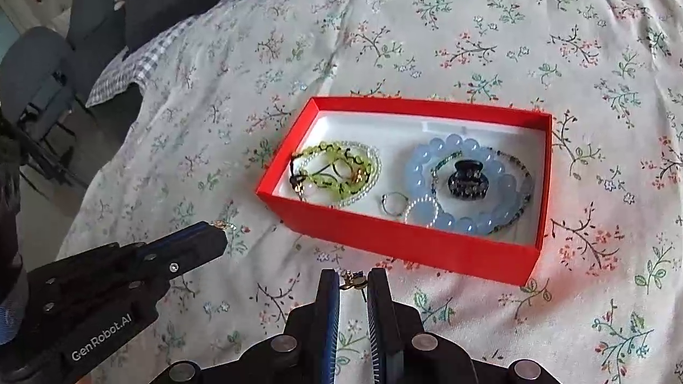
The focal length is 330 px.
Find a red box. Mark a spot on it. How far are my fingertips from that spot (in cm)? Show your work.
Where the fingertips would meet: pixel (357, 286), depth ≈ 12.9 cm
Red box: pixel (465, 254), depth ≈ 17.1 cm
Ahead = object depth - fingertip depth = 17.1 - 12.9 = 4.2 cm
Right of the fingertips ≈ 5.9 cm
Down from the fingertips ≈ -0.4 cm
Total distance = √(ahead² + right² + down²) = √(4.2² + 5.9² + (-0.4)²) = 7.3 cm
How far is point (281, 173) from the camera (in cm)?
23.5
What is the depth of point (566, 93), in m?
0.23
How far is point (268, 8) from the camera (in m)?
0.46
